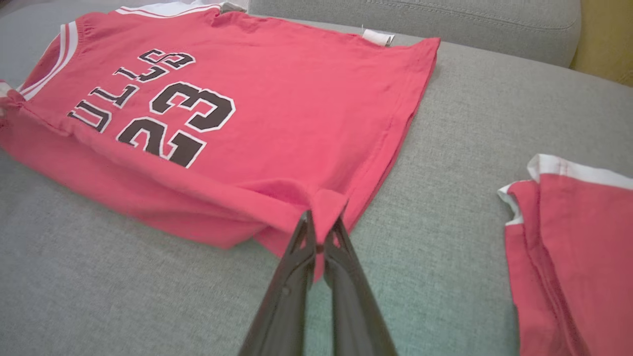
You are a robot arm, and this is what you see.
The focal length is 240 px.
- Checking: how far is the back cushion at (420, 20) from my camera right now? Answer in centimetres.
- 35.7 centimetres.
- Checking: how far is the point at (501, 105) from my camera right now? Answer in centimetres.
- 21.0 centimetres.
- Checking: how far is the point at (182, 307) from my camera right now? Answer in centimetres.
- 15.3 centimetres.
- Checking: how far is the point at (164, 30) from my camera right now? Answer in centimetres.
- 27.7 centimetres.
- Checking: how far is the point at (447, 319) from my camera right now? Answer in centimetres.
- 14.2 centimetres.
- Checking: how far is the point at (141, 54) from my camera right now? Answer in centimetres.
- 25.5 centimetres.
